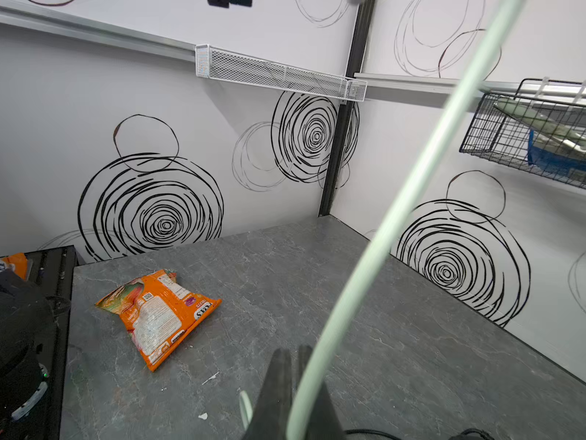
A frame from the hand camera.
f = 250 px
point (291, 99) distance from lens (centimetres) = 68.9
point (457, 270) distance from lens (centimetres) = 62.0
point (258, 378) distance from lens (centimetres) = 35.4
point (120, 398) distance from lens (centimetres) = 30.6
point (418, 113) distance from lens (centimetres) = 64.9
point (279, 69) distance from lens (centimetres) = 55.3
